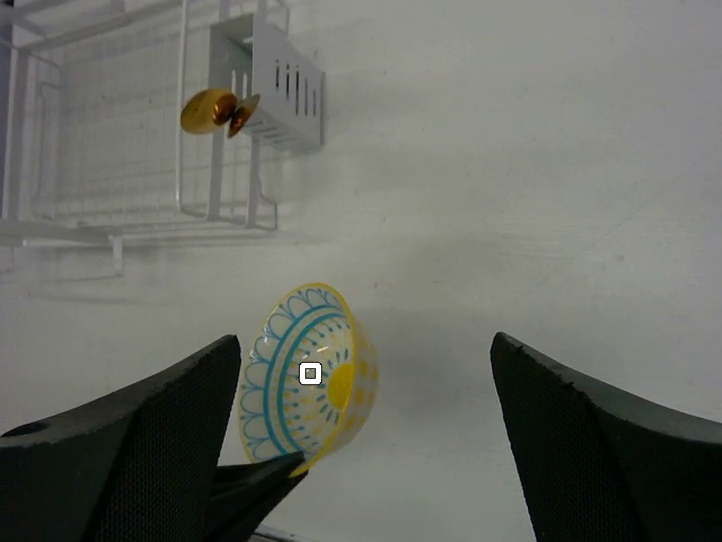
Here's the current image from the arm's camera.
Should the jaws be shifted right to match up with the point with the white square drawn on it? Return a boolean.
False
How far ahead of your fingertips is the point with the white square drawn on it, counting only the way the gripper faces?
6.7 centimetres.
